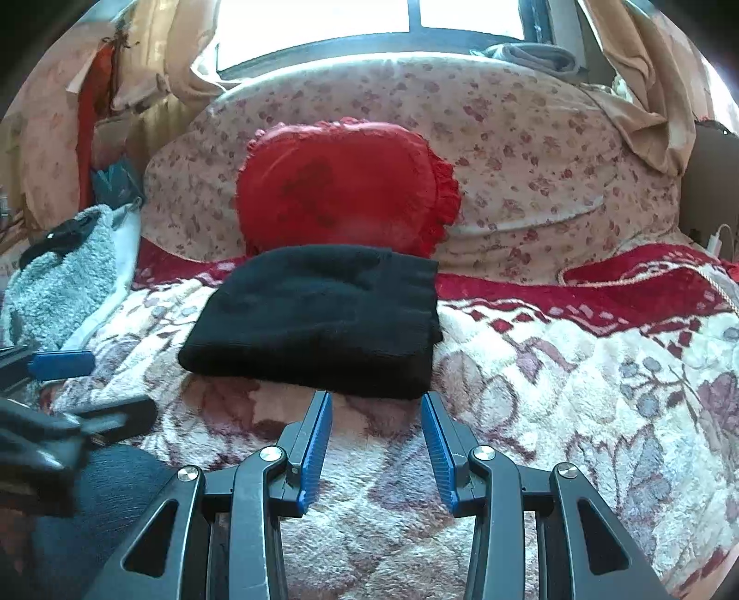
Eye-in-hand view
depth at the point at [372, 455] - 160 mm.
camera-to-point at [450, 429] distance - 92 mm.
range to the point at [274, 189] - 445 mm.
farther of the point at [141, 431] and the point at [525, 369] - The point at [525, 369].
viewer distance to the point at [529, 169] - 492 mm.
